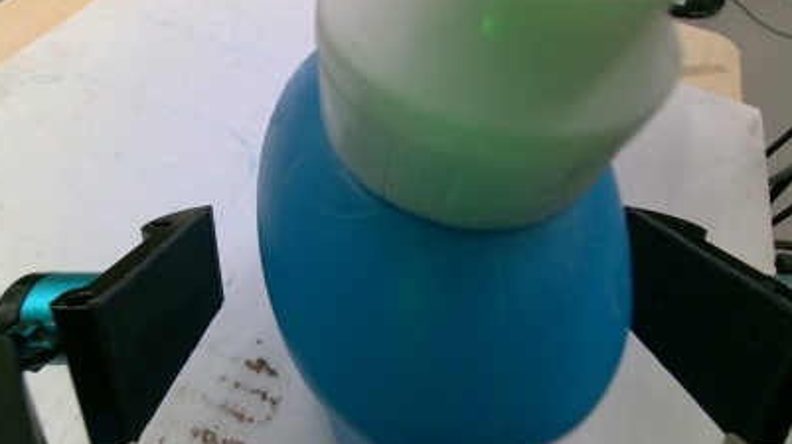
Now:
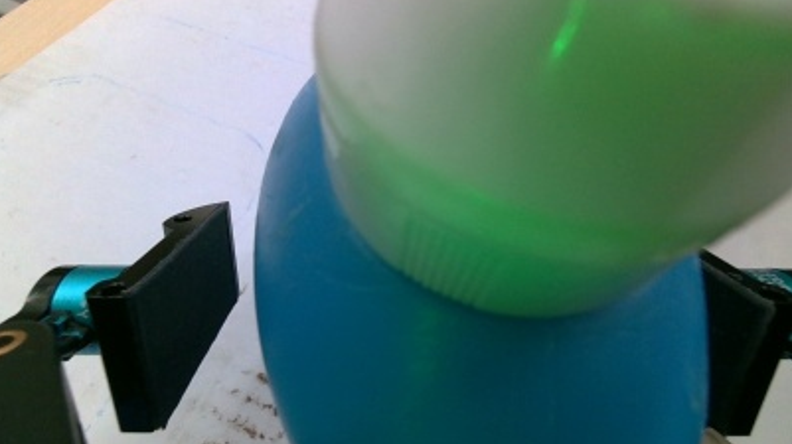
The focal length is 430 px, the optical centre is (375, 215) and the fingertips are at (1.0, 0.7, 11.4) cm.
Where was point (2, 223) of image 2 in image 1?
out of view
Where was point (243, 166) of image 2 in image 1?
[228, 164]
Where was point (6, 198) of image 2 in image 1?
out of view
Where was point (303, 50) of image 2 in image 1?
[285, 49]
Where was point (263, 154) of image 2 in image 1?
[249, 150]
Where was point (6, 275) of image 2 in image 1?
out of view
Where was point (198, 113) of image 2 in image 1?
[183, 111]
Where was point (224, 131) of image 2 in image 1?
[209, 129]
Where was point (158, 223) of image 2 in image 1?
[139, 226]
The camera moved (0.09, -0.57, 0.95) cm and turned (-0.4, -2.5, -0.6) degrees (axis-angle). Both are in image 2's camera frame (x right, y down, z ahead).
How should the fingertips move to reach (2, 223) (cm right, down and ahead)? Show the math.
Same point in image 1: out of view, so can't triangulate
Depth ≈ 23.0 cm
Right of the camera ≈ -20.2 cm
Down from the camera ≈ 0.5 cm
Offset = (right, down, depth) - fingertips = (-20.2, 0.5, 23.0) - (1.0, 0.7, 11.4) = (-21.2, -0.2, 11.6) cm
Between the fingers? no
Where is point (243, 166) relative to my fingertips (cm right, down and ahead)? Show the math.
Same point in image 1: (228, 164)
Lens distortion: small
With the camera's turn undone = (228, 164) rotated by (0.4, 2.5, 0.6) degrees = (249, 160)
Disparity in x = 249 - 243 = 6 px, too small to triangulate
Depth ≈ 25.3 cm
Right of the camera = (x - centre x) · depth / focal length = (243 - 375) · 25.3 / 430 = -7.8 cm
Down from the camera = (y - centre y) · depth / focal length = (166 - 215) · 25.3 / 430 = -2.9 cm
Offset = (right, down, depth) - fingertips = (-7.8, -2.9, 25.3) - (1.0, 0.7, 11.4) = (-8.8, -3.6, 13.9) cm
Between the fingers? no
